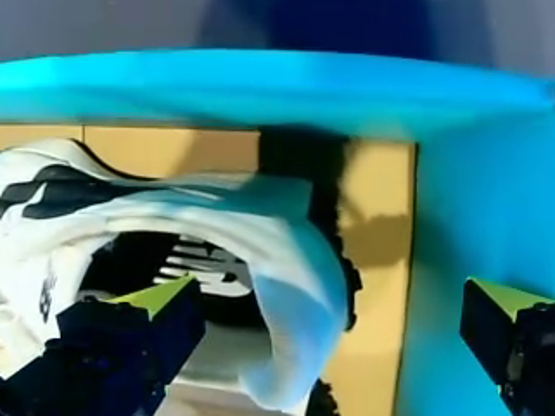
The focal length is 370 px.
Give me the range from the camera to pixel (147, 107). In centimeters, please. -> 12 centimeters.
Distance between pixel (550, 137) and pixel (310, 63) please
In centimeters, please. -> 7 centimeters.
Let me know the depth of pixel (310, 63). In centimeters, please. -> 7 centimeters.
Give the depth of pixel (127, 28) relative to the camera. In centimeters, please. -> 21 centimeters.
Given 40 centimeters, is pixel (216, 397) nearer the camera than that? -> Yes.
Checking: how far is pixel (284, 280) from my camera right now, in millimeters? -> 113 millimeters.
